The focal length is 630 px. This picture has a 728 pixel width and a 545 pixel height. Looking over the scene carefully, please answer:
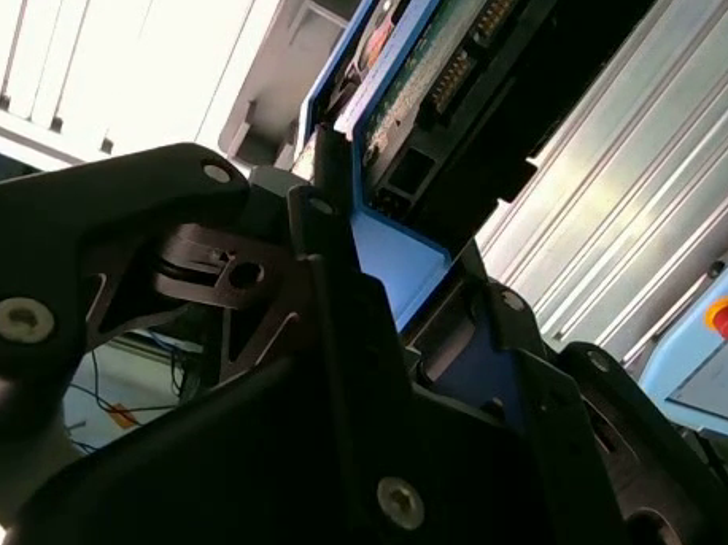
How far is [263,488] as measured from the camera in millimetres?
68

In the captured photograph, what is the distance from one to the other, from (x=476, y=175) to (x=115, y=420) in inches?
63.51

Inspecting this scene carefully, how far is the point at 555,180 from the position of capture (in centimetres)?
51.2

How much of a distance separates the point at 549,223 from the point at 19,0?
43.6 cm

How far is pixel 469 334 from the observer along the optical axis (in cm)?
12.5

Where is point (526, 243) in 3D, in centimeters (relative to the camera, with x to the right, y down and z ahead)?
(13.9, -2.5, 54.6)

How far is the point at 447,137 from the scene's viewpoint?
0.410 ft

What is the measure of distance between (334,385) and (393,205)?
6.3cm

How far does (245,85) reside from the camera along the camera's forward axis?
44.9 cm

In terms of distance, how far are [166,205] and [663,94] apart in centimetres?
47.6

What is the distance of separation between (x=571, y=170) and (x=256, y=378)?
1.554 feet

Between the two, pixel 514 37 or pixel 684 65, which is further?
pixel 684 65

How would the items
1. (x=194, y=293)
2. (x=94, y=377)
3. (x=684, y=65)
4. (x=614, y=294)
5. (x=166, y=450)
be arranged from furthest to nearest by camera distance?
(x=94, y=377) > (x=614, y=294) > (x=684, y=65) > (x=194, y=293) > (x=166, y=450)

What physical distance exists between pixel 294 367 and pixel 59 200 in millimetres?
39

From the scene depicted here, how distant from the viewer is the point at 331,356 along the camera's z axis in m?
0.081

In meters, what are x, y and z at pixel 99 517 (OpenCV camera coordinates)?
(-0.025, 0.023, 0.058)

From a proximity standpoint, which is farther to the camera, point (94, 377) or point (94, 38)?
point (94, 377)

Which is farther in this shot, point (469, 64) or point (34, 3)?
point (34, 3)

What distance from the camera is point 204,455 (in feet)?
0.223

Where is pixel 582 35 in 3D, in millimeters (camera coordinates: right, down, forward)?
(40, -43, 114)

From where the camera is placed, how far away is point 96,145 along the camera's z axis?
47.4 cm

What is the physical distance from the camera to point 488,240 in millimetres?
542

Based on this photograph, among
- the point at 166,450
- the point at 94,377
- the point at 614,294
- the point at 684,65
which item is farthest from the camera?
the point at 94,377
